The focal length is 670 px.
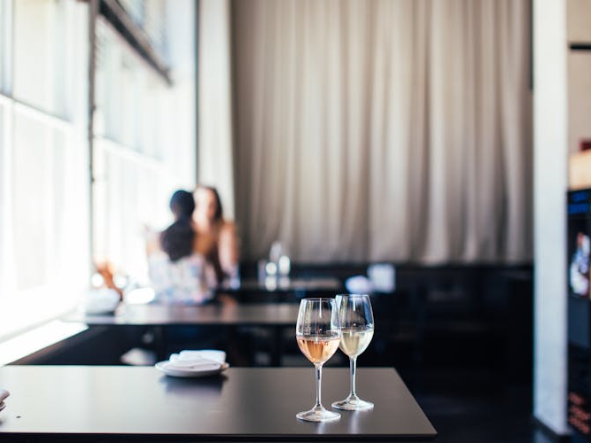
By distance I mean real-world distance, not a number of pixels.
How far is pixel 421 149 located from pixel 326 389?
16.6 feet

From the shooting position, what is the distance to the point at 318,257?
6.37 meters

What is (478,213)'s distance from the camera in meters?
6.35

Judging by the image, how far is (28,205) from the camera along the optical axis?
3.01 m

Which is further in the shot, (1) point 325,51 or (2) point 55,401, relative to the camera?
(1) point 325,51

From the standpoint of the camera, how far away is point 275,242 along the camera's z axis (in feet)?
21.0

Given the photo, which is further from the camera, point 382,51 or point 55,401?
point 382,51

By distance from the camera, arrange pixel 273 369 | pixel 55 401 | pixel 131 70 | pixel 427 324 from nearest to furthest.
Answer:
pixel 55 401, pixel 273 369, pixel 131 70, pixel 427 324

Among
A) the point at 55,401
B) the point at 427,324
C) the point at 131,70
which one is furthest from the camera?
the point at 427,324

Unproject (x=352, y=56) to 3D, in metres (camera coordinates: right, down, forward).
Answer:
(0.54, -1.57, 6.42)

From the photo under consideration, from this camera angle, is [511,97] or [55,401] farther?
[511,97]

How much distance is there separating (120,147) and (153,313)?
1.55 metres

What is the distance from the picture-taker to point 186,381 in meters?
1.68

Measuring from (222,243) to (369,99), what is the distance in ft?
7.33

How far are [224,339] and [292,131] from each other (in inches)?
125

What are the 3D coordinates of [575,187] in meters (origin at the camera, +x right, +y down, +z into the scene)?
(1.48, -0.18, 3.57)

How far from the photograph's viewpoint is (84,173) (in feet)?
11.1

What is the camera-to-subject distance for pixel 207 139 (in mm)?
6116

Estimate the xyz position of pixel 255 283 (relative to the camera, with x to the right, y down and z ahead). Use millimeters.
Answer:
(-296, 464, 5001)

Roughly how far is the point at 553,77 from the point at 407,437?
10.3 ft

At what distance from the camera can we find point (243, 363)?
11.8ft

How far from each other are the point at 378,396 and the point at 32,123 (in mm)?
2247

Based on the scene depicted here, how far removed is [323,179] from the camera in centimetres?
643
